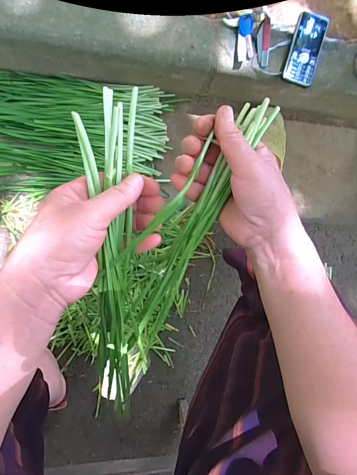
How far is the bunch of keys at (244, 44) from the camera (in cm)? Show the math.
Opposite edges: (241, 14), (241, 68)
True size across the line of sight ~ 9.5 cm
Size in the image = 68 - 14 = 54 px
Focal length ~ 320 px
Distance = focal length * true size / size in the image = 320 * 9.5 / 54 = 56.3 cm
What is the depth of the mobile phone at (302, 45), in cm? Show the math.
Opposite edges: (315, 13), (294, 84)
True size across the line of sight ~ 13.3 cm
Size in the image = sqrt((315 - 294)**2 + (84 - 13)**2) = 74 px
Distance = focal length * true size / size in the image = 320 * 13.3 / 74 = 57.5 cm
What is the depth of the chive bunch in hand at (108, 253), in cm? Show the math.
Opposite edges: (106, 86), (100, 395)
True size across the line of sight ~ 29.5 cm
Size in the image = sqrt((106 - 100)**2 + (395 - 86)**2) = 309 px
Distance = focal length * true size / size in the image = 320 * 29.5 / 309 = 30.6 cm
